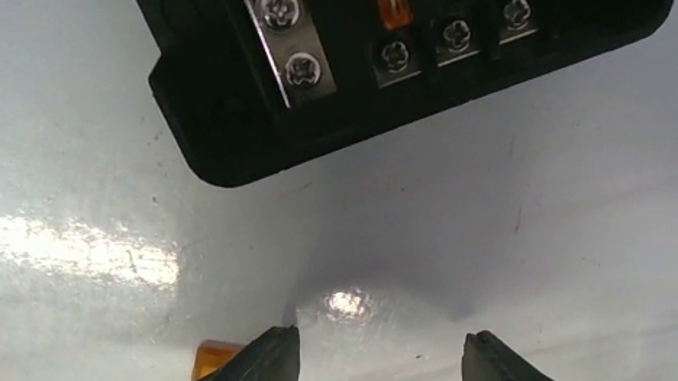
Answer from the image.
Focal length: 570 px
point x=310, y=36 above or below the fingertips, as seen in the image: Above
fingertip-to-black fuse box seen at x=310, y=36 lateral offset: Left by 0.8 centimeters
